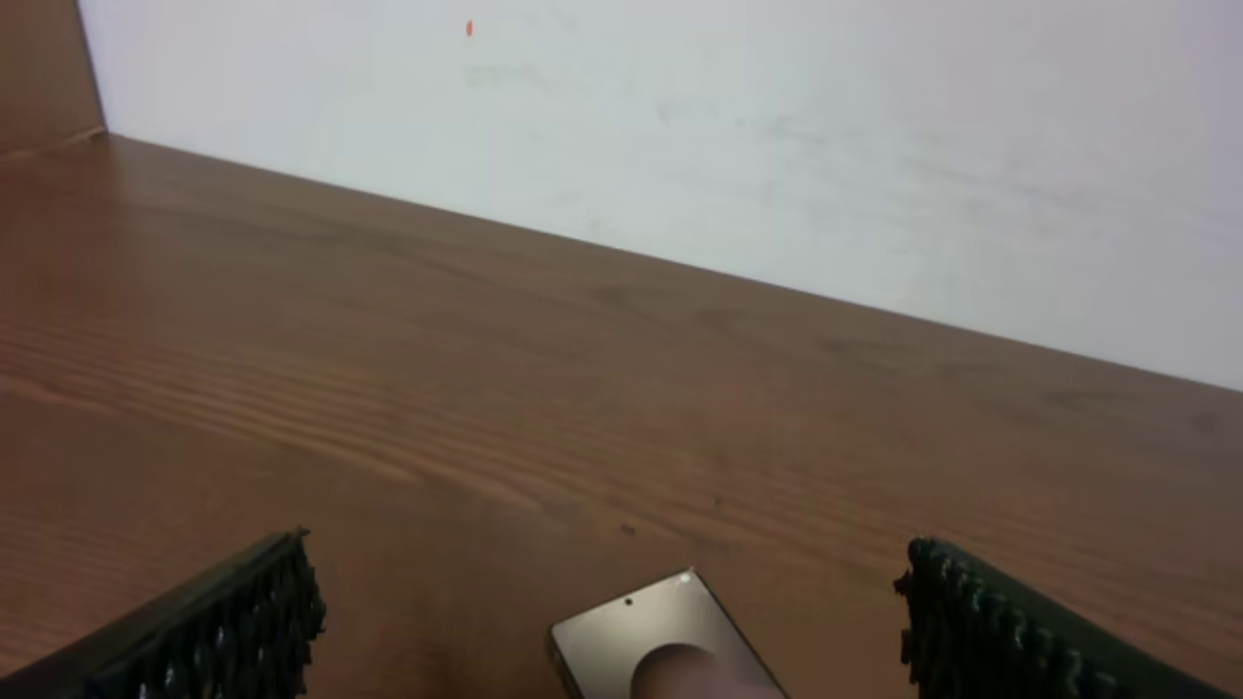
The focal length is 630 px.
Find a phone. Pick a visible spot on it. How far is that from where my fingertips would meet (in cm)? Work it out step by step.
Where the fingertips would meet: pixel (619, 573), depth ≈ 9.5 cm
Phone: pixel (653, 647), depth ≈ 25.7 cm
Forward = object depth − fingertip depth = 25.7 − 9.5 = 16.2 cm
Right of the fingertips ≈ 1.2 cm
Down from the fingertips ≈ 8.8 cm
Straight-line distance = √(forward² + right² + down²) = √(16.2² + 1.2² + 8.8²) = 18.5 cm
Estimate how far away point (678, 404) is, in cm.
41.9
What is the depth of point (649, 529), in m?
0.323
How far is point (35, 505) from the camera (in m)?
0.265
